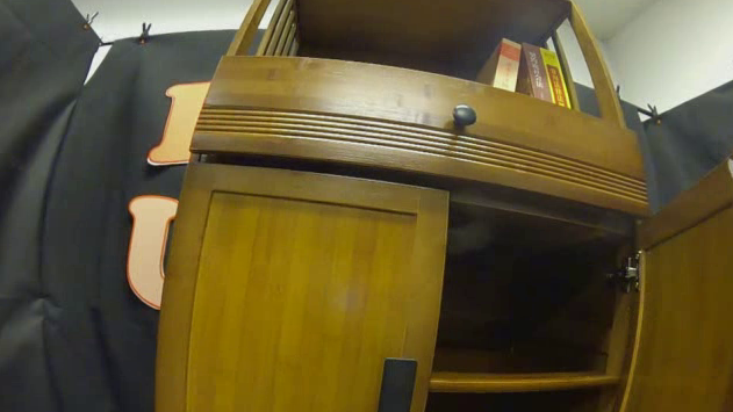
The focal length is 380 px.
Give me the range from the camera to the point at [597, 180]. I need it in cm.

41

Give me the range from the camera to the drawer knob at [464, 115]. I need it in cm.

39

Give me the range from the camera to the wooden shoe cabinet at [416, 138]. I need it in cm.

40

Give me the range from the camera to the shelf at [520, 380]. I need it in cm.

36

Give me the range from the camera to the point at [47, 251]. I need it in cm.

71

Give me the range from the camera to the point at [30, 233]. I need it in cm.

67

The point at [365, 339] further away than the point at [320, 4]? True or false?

False.

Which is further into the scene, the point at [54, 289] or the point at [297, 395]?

point at [54, 289]

